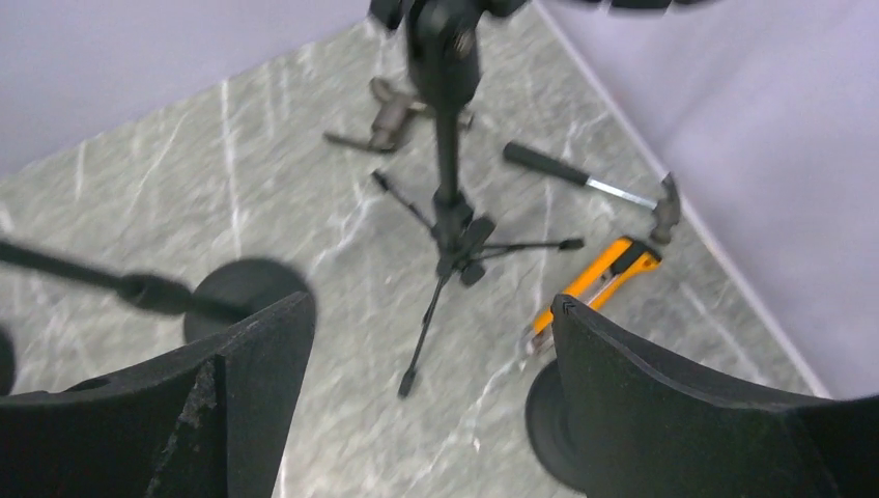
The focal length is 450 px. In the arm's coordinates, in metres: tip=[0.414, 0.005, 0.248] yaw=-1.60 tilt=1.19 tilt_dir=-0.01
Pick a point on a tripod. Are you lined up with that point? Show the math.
Tripod: pixel (453, 223)
Spot straight below the gripper: (454, 359)
Gap right in the picture: about 0.005 m
Gap up in the picture: about 0.062 m
Picture right, in the arm's axes = (cos(yaw), sin(yaw)) = (cos(-1.60), sin(-1.60)) = (-0.029, -1.000)
Picture up, in the arm's axes = (-sin(yaw), cos(yaw)) = (1.000, -0.029)
Move = gap right * picture right + gap up * picture up = 0.005 * (-0.029, -1.000) + 0.062 * (1.000, -0.029) = (0.062, -0.007) m
Goal = tip + move = (0.414, 0.005) + (0.062, -0.007) = (0.476, -0.002) m
Distance to move = sqrt(0.062^2 + (-0.007)^2) = 0.062 m
Lined up (within 0.02 m)? 0.062 >= 0.02, so no
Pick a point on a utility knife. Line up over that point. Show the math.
Utility knife: pixel (591, 291)
Spot straight below the gripper: (454, 359)
Gap right in the picture: about 0.115 m
Gap up in the picture: about 0.055 m
Picture right, in the arm's axes = (cos(yaw), sin(yaw)) = (cos(-1.60), sin(-1.60)) = (-0.029, -1.000)
Picture up, in the arm's axes = (-sin(yaw), cos(yaw)) = (1.000, -0.029)
Move = gap right * picture right + gap up * picture up = 0.115 * (-0.029, -1.000) + 0.055 * (1.000, -0.029) = (0.052, -0.117) m
Goal = tip + move = (0.414, 0.005) + (0.052, -0.117) = (0.466, -0.112) m
Distance to move = sqrt(0.052^2 + (-0.117)^2) = 0.128 m
Lined up before moving (within 0.02 m)? 0.128 >= 0.02, so no
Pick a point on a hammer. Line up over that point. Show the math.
Hammer: pixel (596, 187)
Spot straight below the gripper: (454, 359)
Gap right in the picture: about 0.130 m
Gap up in the picture: about 0.152 m
Picture right, in the arm's axes = (cos(yaw), sin(yaw)) = (cos(-1.60), sin(-1.60)) = (-0.029, -1.000)
Picture up, in the arm's axes = (-sin(yaw), cos(yaw)) = (1.000, -0.029)
Move = gap right * picture right + gap up * picture up = 0.130 * (-0.029, -1.000) + 0.152 * (1.000, -0.029) = (0.148, -0.134) m
Goal = tip + move = (0.414, 0.005) + (0.148, -0.134) = (0.562, -0.129) m
Distance to move = sqrt(0.148^2 + (-0.134)^2) = 0.200 m
Lined up before moving (within 0.02 m)? 0.200 >= 0.02, so no
